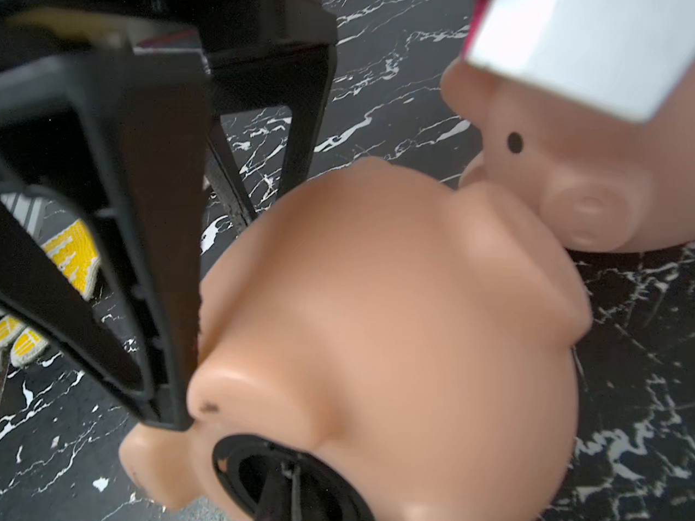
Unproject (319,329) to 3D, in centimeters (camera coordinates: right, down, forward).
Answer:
(-0.7, 1.4, 8.0)

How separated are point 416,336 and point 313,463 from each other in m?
0.036

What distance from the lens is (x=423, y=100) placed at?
0.961ft

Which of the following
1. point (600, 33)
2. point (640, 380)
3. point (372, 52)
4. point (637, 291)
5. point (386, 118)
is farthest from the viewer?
point (372, 52)

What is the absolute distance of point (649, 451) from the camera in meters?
0.140

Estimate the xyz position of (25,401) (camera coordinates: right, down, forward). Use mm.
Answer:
(-212, 87, 211)

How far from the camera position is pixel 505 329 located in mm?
90

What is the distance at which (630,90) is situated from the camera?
0.070 meters

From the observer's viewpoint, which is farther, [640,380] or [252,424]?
[640,380]

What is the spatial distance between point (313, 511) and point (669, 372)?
14.8cm

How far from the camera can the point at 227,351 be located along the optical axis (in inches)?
2.94

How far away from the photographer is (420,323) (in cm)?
8.3

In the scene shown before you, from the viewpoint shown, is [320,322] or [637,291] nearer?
[320,322]

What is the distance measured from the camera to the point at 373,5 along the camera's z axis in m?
0.423

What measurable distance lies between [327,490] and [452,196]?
0.242ft

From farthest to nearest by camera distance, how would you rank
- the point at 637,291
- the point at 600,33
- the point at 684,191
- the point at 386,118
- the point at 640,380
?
the point at 386,118 → the point at 637,291 → the point at 640,380 → the point at 684,191 → the point at 600,33

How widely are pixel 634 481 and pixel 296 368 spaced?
13.1cm

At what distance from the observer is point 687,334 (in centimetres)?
16.0

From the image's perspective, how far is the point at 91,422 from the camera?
191 millimetres

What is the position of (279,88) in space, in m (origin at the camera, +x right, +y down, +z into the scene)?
(-0.023, -0.052, 0.120)

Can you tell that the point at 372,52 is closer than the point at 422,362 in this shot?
No

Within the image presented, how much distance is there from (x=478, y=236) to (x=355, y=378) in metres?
0.043

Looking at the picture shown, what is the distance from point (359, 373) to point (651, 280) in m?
0.158
